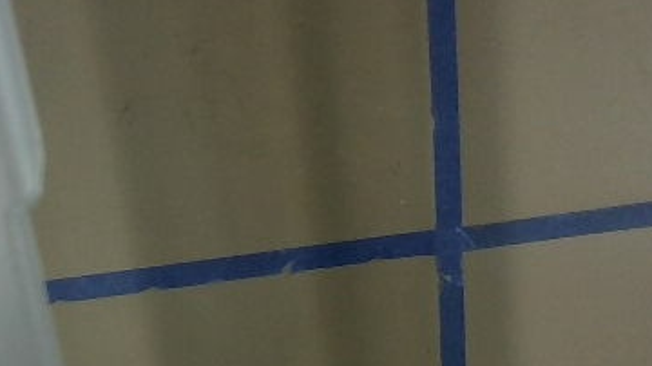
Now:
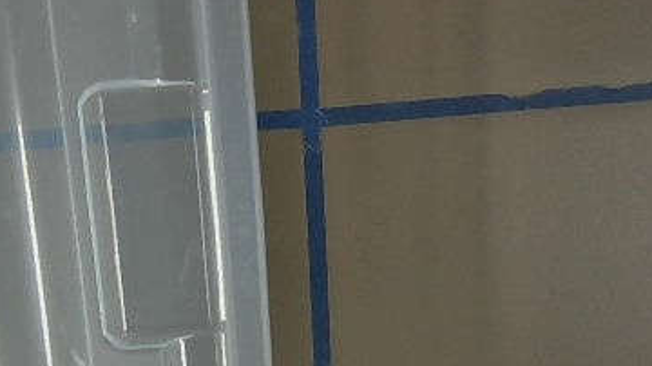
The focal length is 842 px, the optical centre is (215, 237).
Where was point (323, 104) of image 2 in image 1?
[466, 221]
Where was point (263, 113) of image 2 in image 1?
[379, 238]
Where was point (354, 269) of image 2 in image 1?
out of view
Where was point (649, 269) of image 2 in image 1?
out of view
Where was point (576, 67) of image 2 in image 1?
out of view
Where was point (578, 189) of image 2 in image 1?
out of view
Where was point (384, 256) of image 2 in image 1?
out of view
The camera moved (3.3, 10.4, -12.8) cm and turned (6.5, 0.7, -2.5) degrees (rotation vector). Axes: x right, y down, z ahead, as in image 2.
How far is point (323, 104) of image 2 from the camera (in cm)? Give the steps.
In image 1: (466, 221)
Lens distortion: small
Without the rotation = (466, 221) rotated by (-6.5, -0.7, 2.5) degrees = (454, 327)
Shift in y = 327 - 104 = 223 px
Pixels from centre = 327 - 237 = 90 px
Depth = (focal length × move down - pixels from centre × move ahead) / shift = (842 × 10.4 - 90 × (-12.8)) / 223 = (8756.8 - (-1152)) / 223 = 9908.8 / 223 = 44.4 cm
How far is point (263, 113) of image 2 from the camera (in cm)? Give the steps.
In image 1: (379, 238)
Lens distortion: small
Without the rotation = (379, 238) rotated by (-6.5, -0.7, 2.5) degrees = (367, 341)
Shift in y = 341 - 113 = 228 px
Pixels from centre = 341 - 237 = 104 px
Depth = (focal length × move down - pixels from centre × move ahead) / shift = (842 × 10.4 - 104 × (-12.8)) / 228 = (8756.8 - (-1331.2)) / 228 = 10088 / 228 = 44.2 cm
